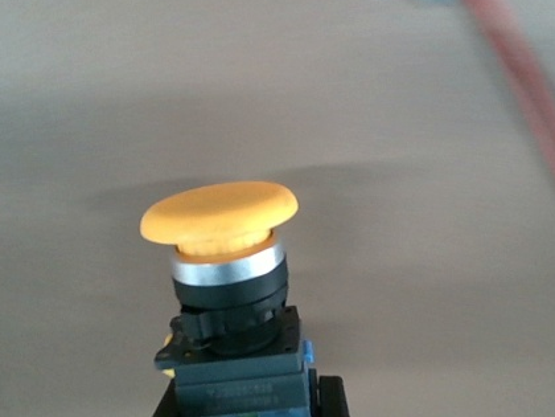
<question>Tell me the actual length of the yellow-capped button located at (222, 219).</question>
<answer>Roughly 3.6 cm.</answer>
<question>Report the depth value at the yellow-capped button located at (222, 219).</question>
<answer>Roughly 11.6 cm.</answer>
